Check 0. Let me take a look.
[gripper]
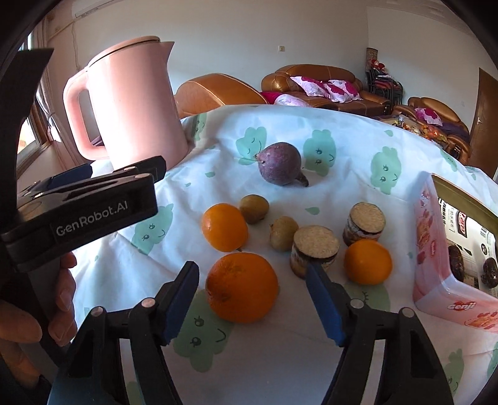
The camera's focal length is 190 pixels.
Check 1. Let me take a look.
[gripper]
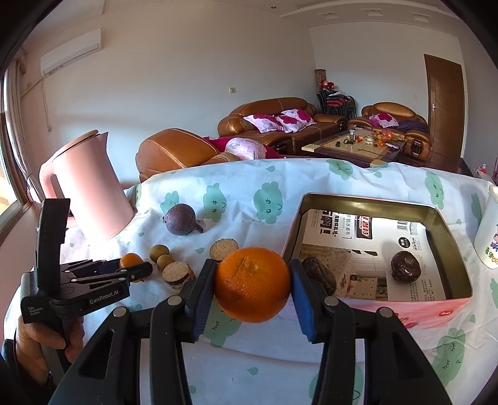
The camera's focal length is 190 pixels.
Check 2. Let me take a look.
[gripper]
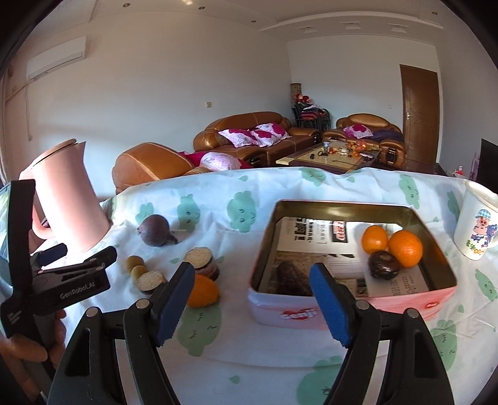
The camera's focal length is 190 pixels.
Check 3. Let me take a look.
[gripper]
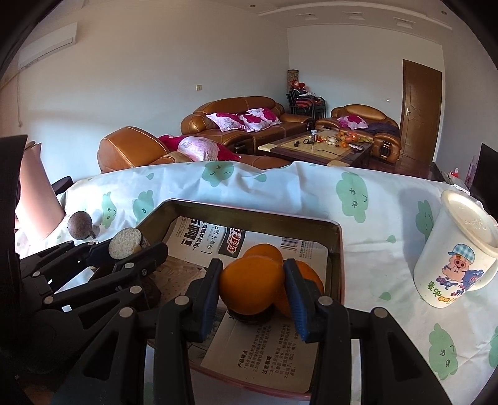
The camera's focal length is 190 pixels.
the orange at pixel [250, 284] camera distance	10 cm
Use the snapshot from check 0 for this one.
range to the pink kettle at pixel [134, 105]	19 cm
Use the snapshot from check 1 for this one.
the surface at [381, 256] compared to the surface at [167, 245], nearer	The surface at [381, 256]
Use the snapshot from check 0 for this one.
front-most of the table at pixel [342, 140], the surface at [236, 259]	The surface at [236, 259]
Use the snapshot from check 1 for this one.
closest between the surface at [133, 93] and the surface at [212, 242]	The surface at [212, 242]
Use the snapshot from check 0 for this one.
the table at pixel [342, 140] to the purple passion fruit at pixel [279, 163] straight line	10 cm
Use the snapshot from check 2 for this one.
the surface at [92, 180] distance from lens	156 cm
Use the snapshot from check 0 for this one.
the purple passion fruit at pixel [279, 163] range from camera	19 cm
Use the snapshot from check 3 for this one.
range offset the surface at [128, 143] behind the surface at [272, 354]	88 cm
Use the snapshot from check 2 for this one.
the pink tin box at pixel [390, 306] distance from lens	11 cm
